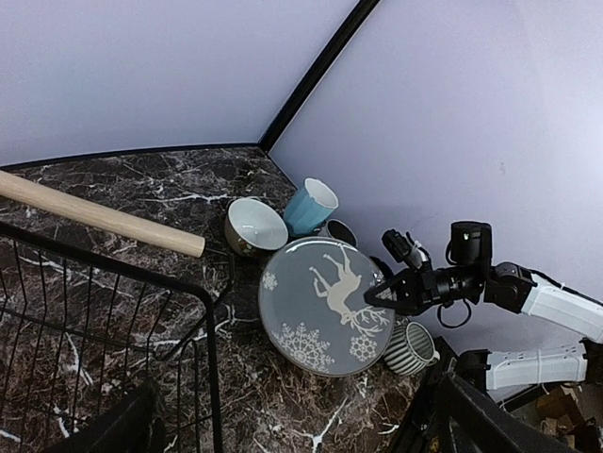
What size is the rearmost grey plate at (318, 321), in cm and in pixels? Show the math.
Real size ≈ 21.6 cm
Opposite edges: (301, 238), (348, 375)
Size in pixels = √((348 − 301)² + (375 − 238)²) = 145 px
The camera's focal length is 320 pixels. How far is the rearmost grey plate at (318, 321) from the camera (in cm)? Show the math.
Distance = focal length × real size / size in pixels = 320 × 21.6 / 145 = 47.7 cm
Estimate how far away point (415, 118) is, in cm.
69.0
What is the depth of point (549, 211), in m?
0.55
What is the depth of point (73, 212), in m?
0.21
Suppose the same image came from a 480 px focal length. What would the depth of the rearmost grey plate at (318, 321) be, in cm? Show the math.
Distance = focal length × real size / size in pixels = 480 × 21.6 / 145 = 71.5 cm
